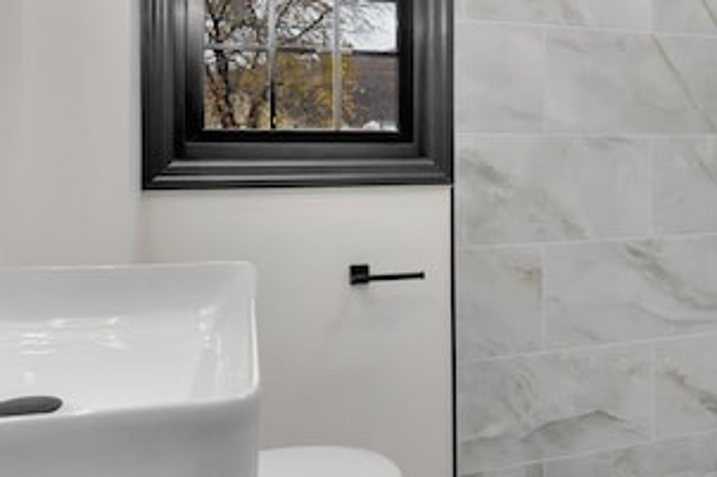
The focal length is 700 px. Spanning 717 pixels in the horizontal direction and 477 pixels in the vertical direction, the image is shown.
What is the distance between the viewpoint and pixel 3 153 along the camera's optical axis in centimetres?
157

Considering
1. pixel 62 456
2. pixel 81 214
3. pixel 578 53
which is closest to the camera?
pixel 62 456

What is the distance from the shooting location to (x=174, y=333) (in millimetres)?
1080

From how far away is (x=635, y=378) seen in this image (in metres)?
2.14

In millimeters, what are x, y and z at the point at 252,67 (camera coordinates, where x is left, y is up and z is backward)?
(291, 490, -2003)

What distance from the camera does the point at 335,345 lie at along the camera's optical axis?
197cm

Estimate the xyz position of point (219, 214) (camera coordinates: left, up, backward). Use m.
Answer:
(0.35, 0.07, -1.87)

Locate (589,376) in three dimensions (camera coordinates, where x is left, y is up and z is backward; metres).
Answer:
(-0.71, -0.41, -2.10)

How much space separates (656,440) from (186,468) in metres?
2.03

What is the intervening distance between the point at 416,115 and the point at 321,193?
0.37 metres

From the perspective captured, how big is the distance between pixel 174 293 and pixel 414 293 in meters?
0.96

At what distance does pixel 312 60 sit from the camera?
203 cm

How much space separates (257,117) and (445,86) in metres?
0.54

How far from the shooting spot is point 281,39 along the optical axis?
201 cm

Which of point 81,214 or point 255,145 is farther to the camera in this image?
point 255,145

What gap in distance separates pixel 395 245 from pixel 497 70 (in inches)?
22.9

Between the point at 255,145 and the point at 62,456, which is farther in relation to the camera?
the point at 255,145

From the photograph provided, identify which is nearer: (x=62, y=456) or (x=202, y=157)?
(x=62, y=456)

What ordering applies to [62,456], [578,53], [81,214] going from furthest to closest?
[578,53] → [81,214] → [62,456]

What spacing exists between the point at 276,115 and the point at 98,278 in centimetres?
101

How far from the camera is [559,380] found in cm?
208

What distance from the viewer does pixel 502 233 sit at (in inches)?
78.9

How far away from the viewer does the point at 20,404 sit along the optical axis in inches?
30.8
